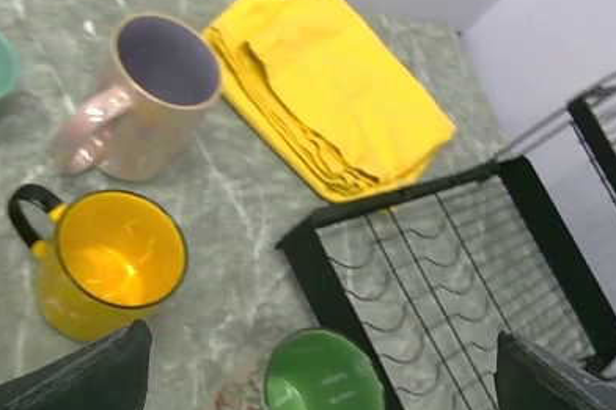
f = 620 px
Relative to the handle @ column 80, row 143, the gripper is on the right.
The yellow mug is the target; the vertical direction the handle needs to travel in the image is down.
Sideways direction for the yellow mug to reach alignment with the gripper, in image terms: right.
